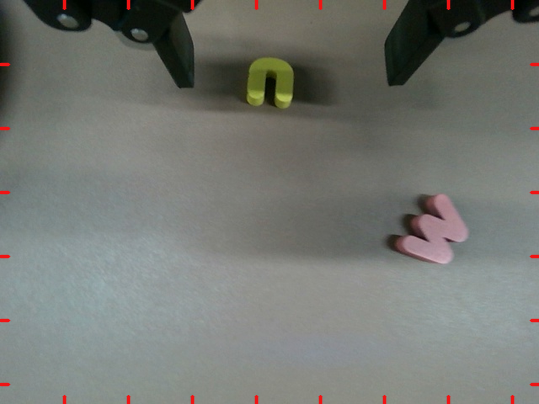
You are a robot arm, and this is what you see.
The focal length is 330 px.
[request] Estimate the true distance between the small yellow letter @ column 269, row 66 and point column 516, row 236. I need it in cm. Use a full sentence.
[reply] The real-world distance between the small yellow letter @ column 269, row 66 and point column 516, row 236 is approximately 15.7 cm.
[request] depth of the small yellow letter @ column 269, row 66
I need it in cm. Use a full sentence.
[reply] The camera is separated from the small yellow letter @ column 269, row 66 by 16.6 cm.
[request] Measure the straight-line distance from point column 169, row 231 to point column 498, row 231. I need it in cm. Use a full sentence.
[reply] Taking depth into account, point column 169, row 231 and point column 498, row 231 are 16.9 cm apart.
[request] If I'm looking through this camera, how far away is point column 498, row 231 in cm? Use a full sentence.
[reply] Point column 498, row 231 sits 17.0 cm from the camera.
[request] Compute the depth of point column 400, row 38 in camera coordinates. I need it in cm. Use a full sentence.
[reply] Judging by eye, point column 400, row 38 is 13.1 cm from the camera.
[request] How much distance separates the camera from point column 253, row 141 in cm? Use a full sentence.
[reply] The camera depth at point column 253, row 141 is 16.8 cm.
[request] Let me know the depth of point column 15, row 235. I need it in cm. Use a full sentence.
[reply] In camera coordinates, point column 15, row 235 has a depth of 15.2 cm.
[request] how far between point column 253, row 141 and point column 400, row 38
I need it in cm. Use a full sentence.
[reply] The distance from point column 253, row 141 to point column 400, row 38 is 8.0 cm.
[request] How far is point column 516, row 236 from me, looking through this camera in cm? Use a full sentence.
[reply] The camera sees point column 516, row 236 at a depth of 17.0 cm.
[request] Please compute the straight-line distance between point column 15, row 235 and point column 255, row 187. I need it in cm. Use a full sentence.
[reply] The direct distance between point column 15, row 235 and point column 255, row 187 works out to 11.5 cm.
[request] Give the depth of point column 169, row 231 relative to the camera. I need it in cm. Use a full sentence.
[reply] From the lens, point column 169, row 231 is about 15.7 cm away.
